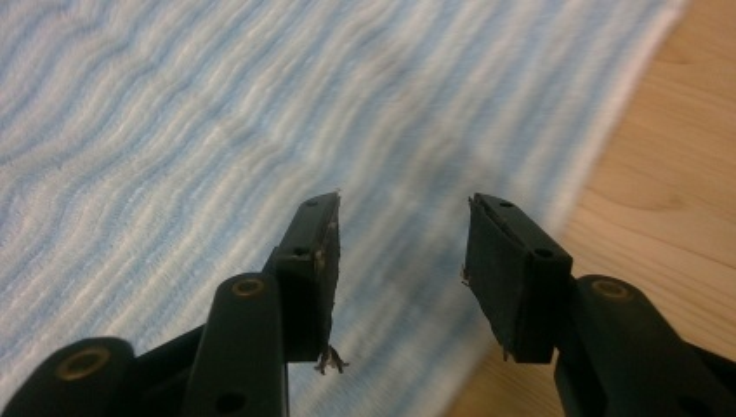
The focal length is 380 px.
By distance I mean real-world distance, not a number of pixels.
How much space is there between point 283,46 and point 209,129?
0.049 metres

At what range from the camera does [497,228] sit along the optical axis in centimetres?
8.4

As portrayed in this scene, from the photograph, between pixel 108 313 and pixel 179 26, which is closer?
pixel 108 313

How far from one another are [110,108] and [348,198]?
113 mm

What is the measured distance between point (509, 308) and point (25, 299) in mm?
179

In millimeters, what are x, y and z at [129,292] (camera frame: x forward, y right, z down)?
(146, -93, 33)

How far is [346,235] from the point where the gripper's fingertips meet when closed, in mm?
39

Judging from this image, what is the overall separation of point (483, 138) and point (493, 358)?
8.5 cm

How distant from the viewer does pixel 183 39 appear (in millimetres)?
170

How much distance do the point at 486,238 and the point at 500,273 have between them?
0.034ft

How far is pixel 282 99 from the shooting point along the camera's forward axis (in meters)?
0.161

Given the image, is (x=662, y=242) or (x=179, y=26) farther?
(x=179, y=26)

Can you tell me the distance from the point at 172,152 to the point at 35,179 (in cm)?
5.9

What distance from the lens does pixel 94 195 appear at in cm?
15.6

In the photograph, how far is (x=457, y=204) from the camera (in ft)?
0.485

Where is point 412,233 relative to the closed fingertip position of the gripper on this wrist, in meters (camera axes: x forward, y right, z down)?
(0.034, 0.009, 0.003)

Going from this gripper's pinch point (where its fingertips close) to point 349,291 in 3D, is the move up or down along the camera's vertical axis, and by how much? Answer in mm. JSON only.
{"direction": "down", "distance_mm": 25}

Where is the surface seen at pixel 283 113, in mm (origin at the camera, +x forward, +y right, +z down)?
(160, -35, -40)

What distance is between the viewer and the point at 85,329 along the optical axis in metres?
0.144

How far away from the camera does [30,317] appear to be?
0.478 feet

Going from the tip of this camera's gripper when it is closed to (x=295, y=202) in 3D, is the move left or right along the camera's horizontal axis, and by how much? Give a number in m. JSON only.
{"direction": "left", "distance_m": 0.037}

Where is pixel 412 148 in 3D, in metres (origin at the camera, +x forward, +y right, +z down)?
(0.154, 0.018, -0.024)

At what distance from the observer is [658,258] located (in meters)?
0.140

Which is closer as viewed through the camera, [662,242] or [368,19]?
[662,242]

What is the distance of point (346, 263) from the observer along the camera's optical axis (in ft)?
0.476
